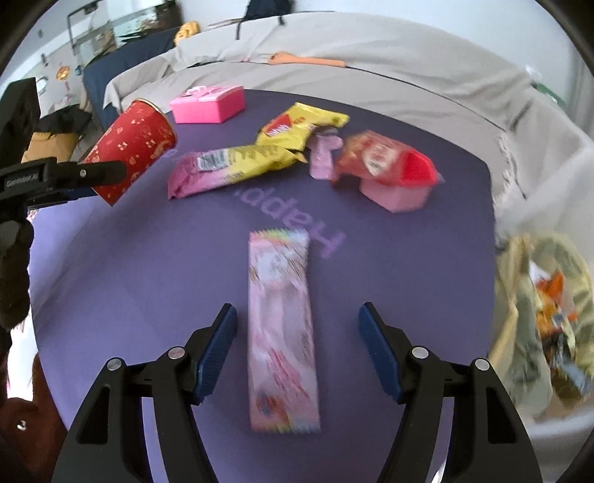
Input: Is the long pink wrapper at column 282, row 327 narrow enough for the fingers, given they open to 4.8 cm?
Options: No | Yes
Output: Yes
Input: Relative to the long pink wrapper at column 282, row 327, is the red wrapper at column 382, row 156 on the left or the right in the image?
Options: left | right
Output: right
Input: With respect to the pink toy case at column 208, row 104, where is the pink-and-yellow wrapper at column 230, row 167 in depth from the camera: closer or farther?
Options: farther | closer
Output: closer
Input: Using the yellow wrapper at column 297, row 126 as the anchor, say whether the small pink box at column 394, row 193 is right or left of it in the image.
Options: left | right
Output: right
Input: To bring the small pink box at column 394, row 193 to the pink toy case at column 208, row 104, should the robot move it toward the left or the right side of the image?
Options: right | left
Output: left
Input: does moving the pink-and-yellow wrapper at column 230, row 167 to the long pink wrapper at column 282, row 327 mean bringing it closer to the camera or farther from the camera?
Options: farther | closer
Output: closer
